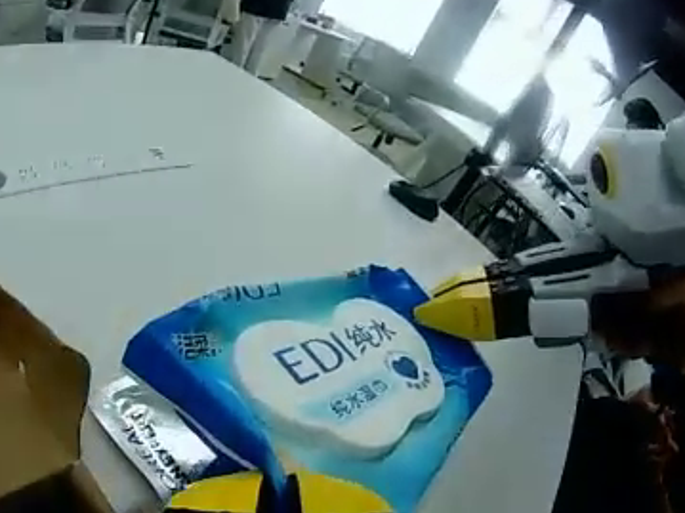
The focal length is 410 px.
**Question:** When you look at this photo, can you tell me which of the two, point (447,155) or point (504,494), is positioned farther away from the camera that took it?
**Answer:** I'd go with point (447,155).

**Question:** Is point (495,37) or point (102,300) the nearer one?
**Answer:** Point (102,300) is closest.

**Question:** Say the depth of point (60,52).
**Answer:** The depth is 23.8 in.

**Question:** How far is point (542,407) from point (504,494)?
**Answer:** approx 6.6 in

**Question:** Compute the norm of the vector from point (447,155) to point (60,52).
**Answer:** approx 72.2 in

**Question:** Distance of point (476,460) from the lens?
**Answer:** The camera is 12.4 in from point (476,460).

